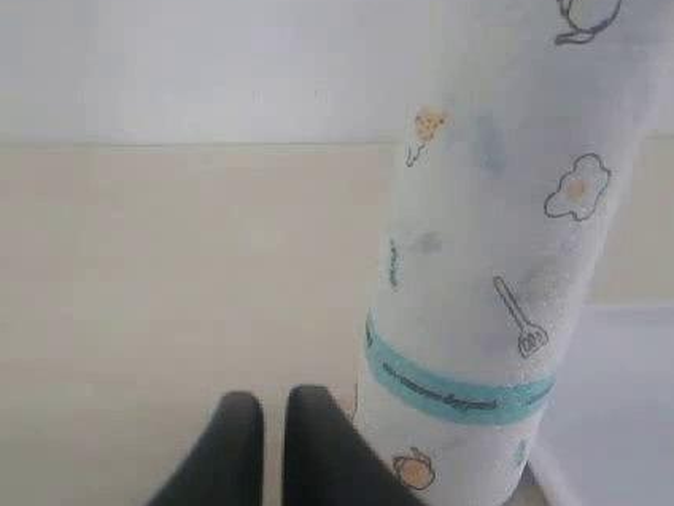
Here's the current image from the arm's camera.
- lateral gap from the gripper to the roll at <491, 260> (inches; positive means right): +2.9
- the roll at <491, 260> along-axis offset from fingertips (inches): 6.0
